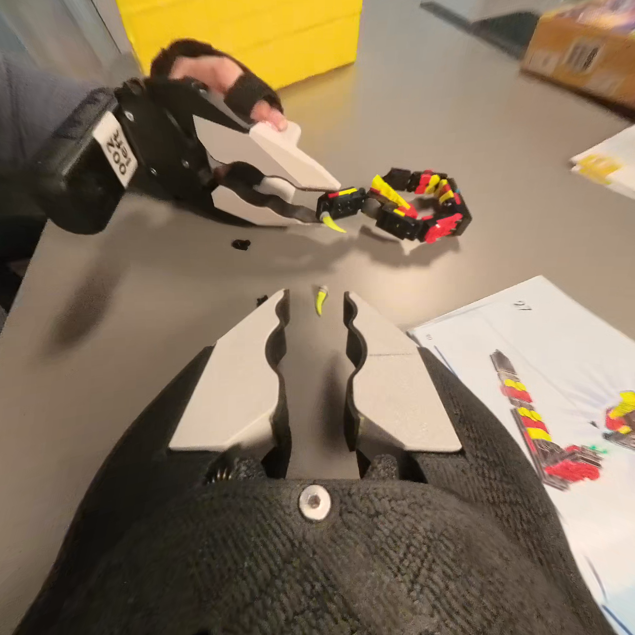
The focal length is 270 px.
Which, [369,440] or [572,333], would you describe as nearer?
[369,440]

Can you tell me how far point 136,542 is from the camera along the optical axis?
45mm

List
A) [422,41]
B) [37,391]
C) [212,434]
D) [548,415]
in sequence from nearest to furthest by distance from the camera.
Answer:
[212,434], [548,415], [37,391], [422,41]

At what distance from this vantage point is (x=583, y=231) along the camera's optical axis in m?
0.197

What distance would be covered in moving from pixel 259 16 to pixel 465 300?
0.392m

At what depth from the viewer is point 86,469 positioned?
0.498ft

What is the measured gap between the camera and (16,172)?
0.255m

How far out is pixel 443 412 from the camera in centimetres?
7.1

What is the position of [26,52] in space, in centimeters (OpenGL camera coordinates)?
(-182.4, 166.2, -167.0)

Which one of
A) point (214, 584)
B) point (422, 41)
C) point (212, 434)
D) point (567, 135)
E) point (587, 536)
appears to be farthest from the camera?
point (422, 41)

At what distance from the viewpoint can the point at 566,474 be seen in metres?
0.116

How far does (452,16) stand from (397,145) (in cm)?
37.9

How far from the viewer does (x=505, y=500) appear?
54 mm

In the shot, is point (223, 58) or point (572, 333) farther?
point (223, 58)

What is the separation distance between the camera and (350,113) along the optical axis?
1.043 feet

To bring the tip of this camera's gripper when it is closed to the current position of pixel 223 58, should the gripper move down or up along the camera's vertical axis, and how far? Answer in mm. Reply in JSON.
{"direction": "up", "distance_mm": 165}

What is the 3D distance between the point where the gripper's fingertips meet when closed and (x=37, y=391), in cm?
20.0

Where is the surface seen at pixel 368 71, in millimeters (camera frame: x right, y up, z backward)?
(71, 342, -370)

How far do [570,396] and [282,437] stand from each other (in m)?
0.149

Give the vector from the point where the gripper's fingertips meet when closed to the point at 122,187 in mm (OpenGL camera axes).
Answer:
(-140, 80, -39)

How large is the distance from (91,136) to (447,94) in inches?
14.31

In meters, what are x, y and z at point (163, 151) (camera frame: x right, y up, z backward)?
(-0.115, 0.124, -0.199)

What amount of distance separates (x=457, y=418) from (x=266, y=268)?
175mm

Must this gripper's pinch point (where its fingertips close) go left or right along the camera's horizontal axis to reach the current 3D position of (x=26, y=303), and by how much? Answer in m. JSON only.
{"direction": "left", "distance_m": 0.240}

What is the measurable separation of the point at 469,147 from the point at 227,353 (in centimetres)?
30.5

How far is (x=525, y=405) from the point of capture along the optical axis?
0.134 m

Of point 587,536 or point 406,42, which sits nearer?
point 587,536
